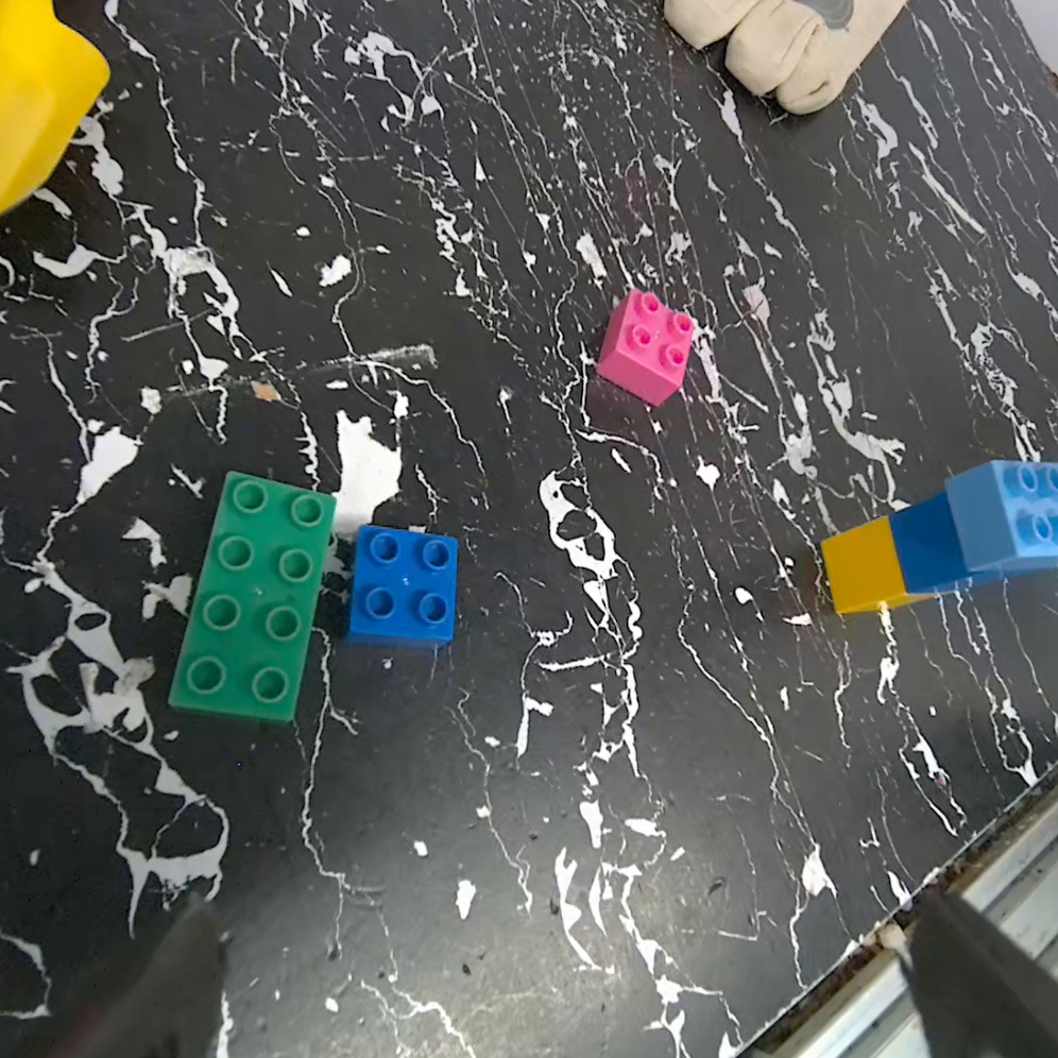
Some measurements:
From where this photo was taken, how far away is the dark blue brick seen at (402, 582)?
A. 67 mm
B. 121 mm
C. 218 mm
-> C. 218 mm
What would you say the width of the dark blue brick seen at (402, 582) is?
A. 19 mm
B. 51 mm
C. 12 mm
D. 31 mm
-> D. 31 mm
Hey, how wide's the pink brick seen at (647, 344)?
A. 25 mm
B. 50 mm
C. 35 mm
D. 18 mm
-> C. 35 mm
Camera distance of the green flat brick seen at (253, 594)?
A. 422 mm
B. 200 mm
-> B. 200 mm
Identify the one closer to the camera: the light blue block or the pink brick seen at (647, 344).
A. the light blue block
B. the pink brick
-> A. the light blue block
